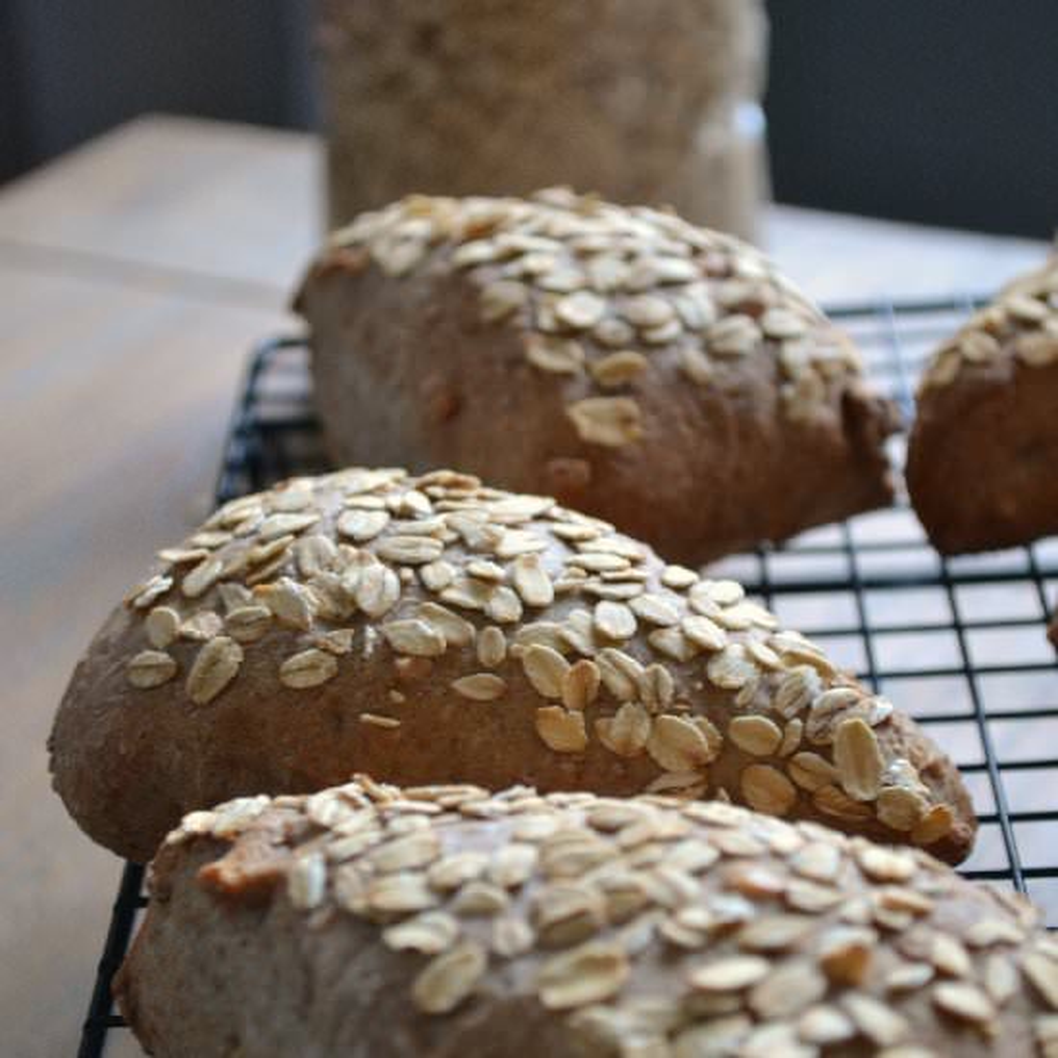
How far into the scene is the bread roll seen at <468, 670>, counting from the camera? 16.0 in
